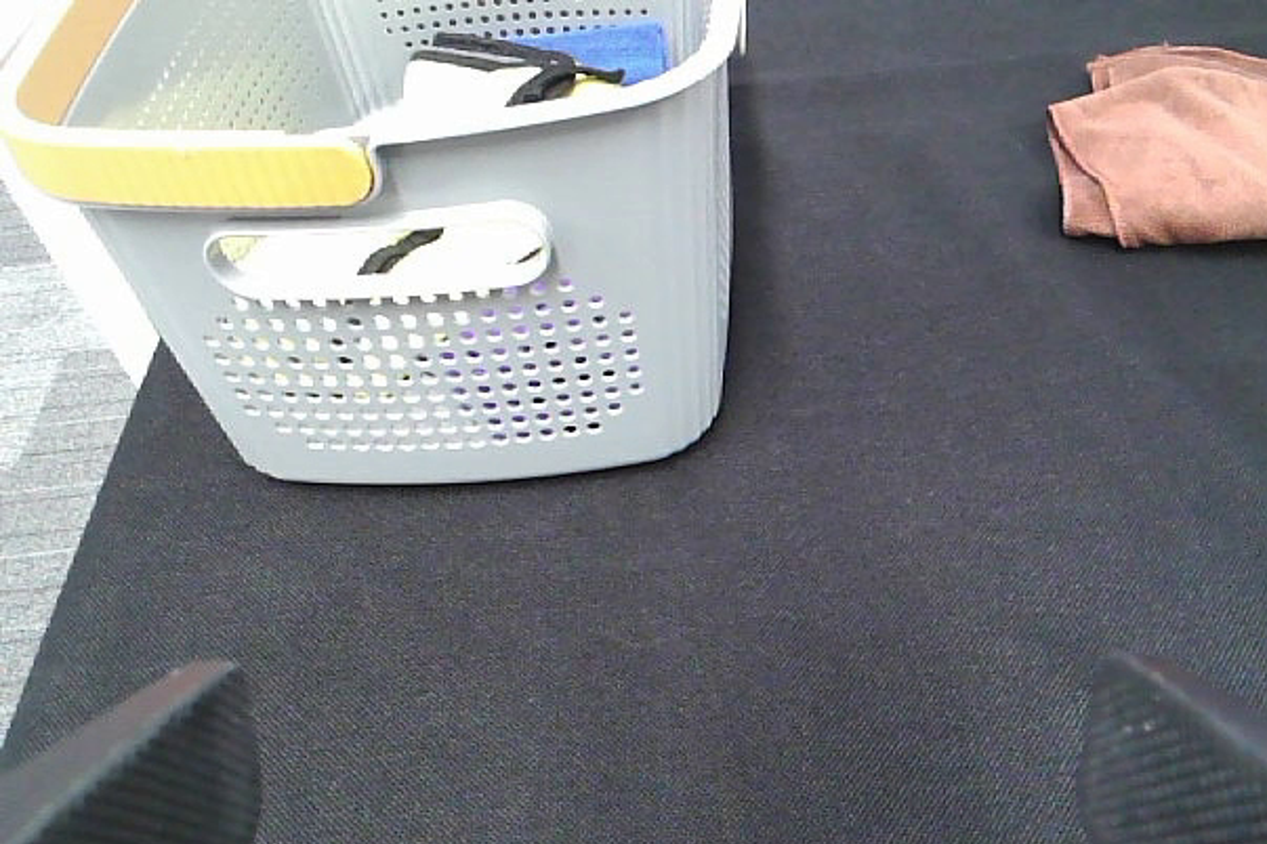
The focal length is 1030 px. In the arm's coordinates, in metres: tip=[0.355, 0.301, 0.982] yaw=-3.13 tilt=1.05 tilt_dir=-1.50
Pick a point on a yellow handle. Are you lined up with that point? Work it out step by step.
Yellow handle: at (192, 171)
Where the gripper would land if it went straight down: below the picture
Offset right in the picture ≈ -0.142 m
Offset up in the picture ≈ 0.202 m
Picture right, in the arm's axes = (cos(yaw), sin(yaw)) = (cos(-3.13), sin(-3.13)) = (-1.000, -0.012)
Picture up, in the arm's axes = (-sin(yaw), cos(yaw)) = (0.012, -1.000)
Move = offset right × picture right + offset up × picture up = -0.142 × (-1.000, -0.012) + 0.202 × (0.012, -1.000) = (0.144, -0.200) m
Target = tip + move = (0.355, 0.301) + (0.144, -0.200) = (0.499, 0.101) m
Length of the move = √(0.144² + (-0.200)²) = 0.246 m
Lined up (within 0.02 m)? 0.246 ≥ 0.02, so no
